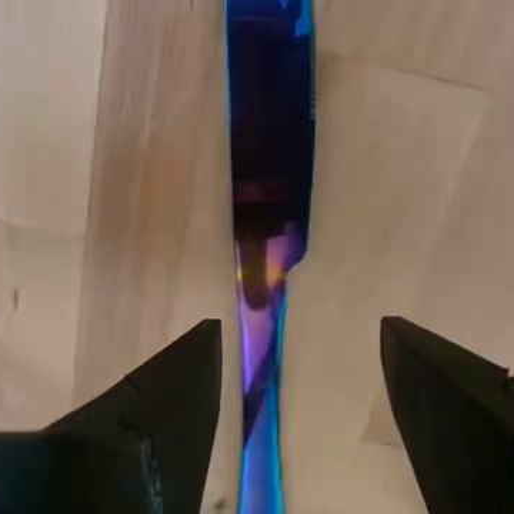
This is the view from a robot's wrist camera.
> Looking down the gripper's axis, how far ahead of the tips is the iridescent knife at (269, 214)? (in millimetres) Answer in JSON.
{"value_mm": 14}
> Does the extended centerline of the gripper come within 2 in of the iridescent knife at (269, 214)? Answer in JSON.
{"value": true}
